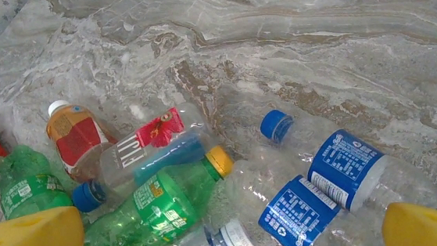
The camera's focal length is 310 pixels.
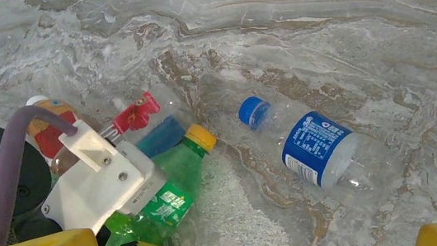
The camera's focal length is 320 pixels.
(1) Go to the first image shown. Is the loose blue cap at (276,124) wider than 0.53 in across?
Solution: yes
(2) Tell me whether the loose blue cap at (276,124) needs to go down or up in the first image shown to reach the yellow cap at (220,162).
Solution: down
